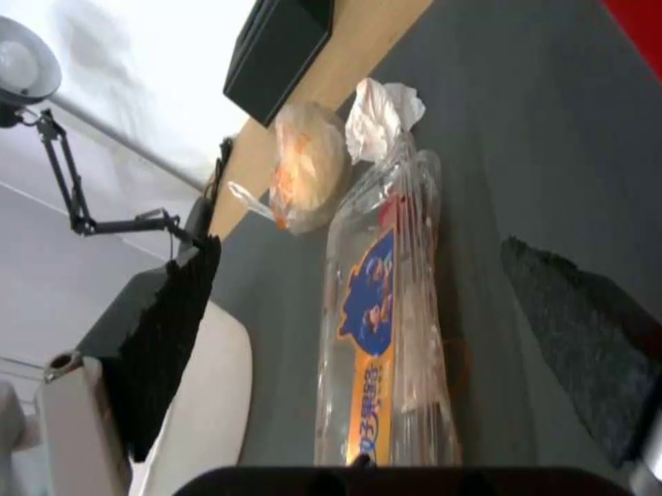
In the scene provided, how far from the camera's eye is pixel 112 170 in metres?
0.936

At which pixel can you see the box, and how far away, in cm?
[386,309], 20.0 cm

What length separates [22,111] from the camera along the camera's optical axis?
0.635m

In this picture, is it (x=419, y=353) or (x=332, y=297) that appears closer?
(x=419, y=353)

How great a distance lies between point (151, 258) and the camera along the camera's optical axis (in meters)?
1.245

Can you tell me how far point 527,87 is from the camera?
8.41 inches

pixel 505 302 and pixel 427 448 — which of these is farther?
pixel 505 302

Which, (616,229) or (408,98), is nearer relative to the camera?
(616,229)

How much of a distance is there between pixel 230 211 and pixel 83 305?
2.286 feet

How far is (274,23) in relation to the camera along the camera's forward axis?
51.1 cm

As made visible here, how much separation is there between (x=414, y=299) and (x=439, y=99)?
149 millimetres

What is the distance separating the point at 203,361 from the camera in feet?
1.124

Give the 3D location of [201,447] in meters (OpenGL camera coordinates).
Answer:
(-0.129, -0.145, -0.327)

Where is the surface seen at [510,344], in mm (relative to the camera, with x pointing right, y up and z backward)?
(93, -38, -176)

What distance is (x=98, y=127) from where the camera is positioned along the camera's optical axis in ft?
2.923

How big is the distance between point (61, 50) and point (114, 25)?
16.3 cm

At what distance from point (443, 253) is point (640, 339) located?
0.155 meters

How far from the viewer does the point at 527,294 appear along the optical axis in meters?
0.105
